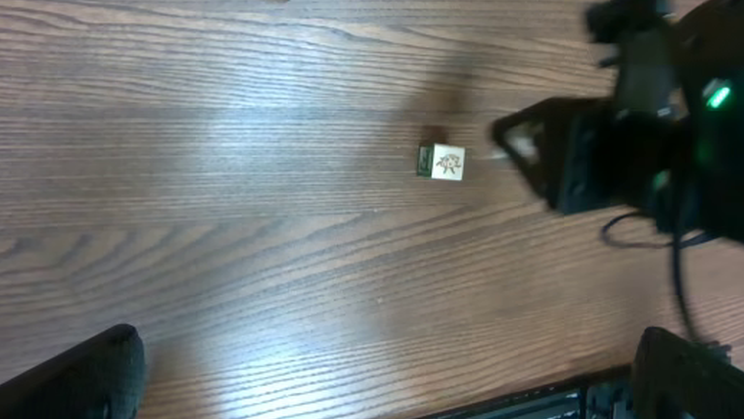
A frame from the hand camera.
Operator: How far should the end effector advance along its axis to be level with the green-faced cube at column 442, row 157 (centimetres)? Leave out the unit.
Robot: 30.3
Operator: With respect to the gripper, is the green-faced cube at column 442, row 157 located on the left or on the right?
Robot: right
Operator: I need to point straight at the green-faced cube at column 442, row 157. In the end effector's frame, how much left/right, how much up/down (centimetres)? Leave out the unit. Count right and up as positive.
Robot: 5.3, -8.3
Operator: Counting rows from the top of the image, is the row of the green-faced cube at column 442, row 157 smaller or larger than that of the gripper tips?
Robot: smaller
